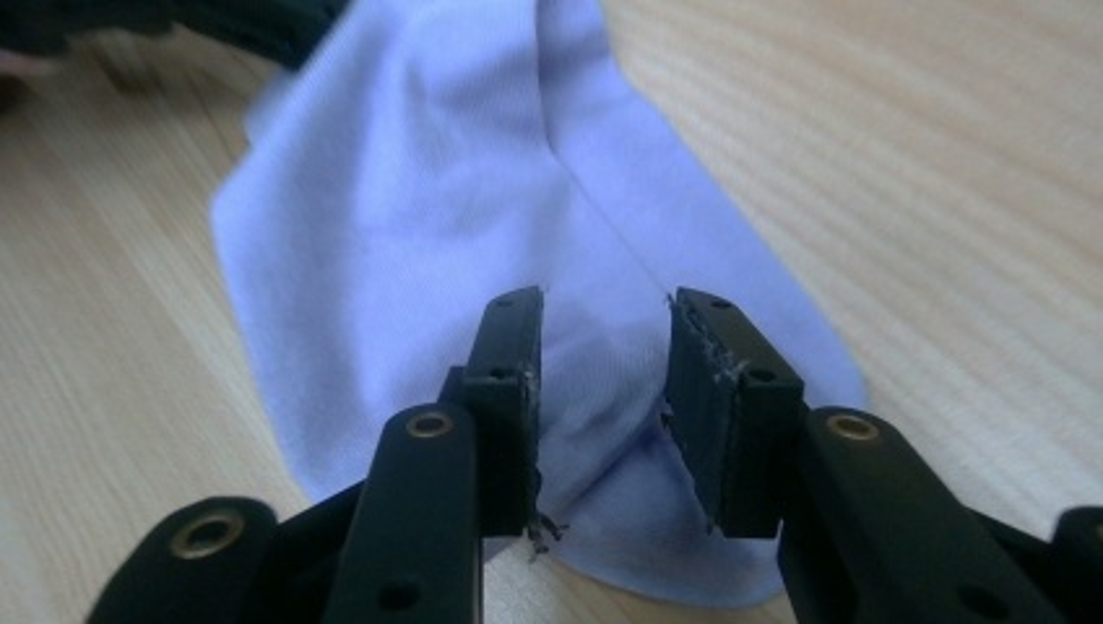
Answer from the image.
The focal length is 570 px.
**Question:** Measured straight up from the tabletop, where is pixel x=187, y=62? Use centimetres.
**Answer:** about 0.0cm

